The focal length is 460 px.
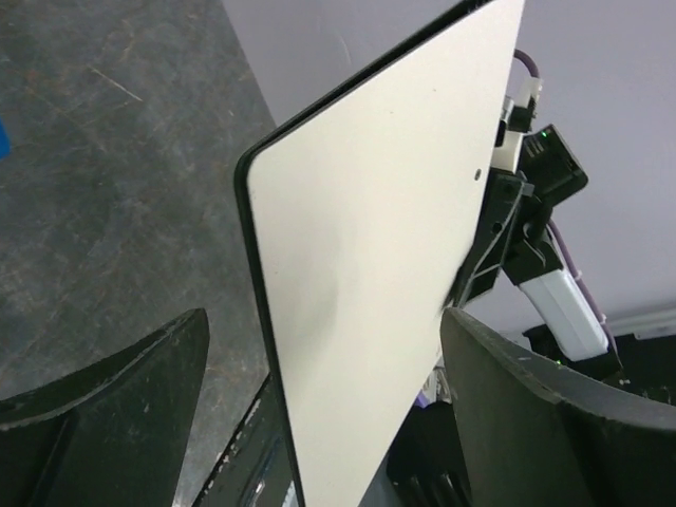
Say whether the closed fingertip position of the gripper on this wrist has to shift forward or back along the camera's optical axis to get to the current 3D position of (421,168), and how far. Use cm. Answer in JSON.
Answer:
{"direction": "forward", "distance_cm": 6.1}

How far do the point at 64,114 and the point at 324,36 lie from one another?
52.5 cm

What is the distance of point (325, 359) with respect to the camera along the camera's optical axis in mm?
186

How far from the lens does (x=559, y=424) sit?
0.071 meters

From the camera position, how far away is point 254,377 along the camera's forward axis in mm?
569

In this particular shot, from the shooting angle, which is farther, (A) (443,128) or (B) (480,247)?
(B) (480,247)

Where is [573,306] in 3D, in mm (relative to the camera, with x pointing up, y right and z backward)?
(-64, 282, -549)

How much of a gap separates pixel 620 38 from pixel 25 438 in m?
0.886

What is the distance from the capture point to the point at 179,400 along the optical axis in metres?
0.115

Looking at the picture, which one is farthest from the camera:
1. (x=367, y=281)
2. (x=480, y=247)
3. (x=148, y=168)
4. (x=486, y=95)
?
(x=148, y=168)

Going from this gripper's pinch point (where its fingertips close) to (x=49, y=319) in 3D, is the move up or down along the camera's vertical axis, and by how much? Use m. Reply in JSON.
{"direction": "down", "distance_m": 0.032}

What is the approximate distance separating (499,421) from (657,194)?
2.851ft

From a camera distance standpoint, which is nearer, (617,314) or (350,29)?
(350,29)

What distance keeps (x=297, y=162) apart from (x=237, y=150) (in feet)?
1.965

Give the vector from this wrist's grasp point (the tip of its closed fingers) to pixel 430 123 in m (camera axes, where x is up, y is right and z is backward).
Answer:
(0.076, 0.045, -0.050)

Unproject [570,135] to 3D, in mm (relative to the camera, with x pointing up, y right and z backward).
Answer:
(200, 394, -775)

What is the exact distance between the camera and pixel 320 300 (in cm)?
16.4

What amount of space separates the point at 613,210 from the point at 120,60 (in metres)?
0.804

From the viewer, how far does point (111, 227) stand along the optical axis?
42.8 cm

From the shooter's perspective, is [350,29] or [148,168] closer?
[148,168]

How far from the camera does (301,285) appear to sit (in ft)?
0.484

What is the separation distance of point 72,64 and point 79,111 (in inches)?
2.00

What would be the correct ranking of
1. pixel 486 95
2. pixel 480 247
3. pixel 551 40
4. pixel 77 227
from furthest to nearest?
1. pixel 551 40
2. pixel 77 227
3. pixel 480 247
4. pixel 486 95

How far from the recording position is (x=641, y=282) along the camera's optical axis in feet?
2.794

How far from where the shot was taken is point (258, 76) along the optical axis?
33.83 inches

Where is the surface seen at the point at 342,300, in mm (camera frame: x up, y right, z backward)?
(-19, 2, -181)

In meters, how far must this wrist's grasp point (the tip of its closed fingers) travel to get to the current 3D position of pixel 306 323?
0.015
